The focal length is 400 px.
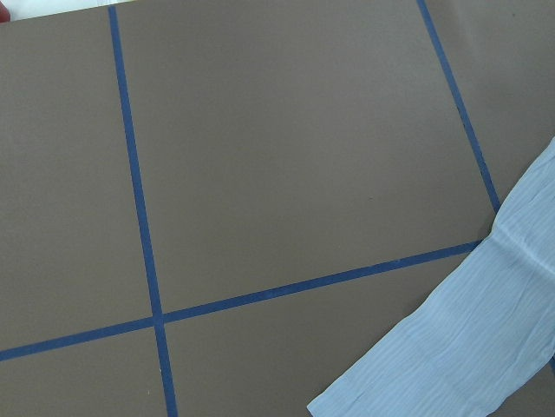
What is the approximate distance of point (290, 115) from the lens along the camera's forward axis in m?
0.491

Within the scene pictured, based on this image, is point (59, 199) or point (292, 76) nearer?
point (59, 199)

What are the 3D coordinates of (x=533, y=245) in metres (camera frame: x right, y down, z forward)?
(0.292, 0.039, 0.460)

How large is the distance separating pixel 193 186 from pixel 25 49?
281mm

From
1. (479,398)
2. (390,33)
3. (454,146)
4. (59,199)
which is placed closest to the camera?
(479,398)

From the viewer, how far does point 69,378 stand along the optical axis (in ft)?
1.343

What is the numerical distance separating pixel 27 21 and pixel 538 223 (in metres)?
0.675

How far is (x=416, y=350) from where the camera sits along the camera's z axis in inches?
16.80

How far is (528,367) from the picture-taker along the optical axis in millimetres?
426

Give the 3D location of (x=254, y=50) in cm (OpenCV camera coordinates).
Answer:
(-3.0, -20.3, 51.1)

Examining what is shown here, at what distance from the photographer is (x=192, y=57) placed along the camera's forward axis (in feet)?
1.659

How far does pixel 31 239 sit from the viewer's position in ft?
1.453

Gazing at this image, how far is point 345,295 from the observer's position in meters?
0.440

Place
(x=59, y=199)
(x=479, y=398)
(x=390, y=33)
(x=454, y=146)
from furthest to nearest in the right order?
(x=390, y=33), (x=454, y=146), (x=59, y=199), (x=479, y=398)

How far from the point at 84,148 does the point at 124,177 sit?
0.060 metres

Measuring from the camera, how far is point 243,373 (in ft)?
1.367

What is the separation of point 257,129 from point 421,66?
22.7cm

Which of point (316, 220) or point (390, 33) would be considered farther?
point (390, 33)

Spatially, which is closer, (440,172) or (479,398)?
(479,398)

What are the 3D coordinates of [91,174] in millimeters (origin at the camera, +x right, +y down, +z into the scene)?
(-214, -42, 464)

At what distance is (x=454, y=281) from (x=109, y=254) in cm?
38.2

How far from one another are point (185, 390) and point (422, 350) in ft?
0.823

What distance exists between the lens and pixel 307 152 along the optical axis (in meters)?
0.480
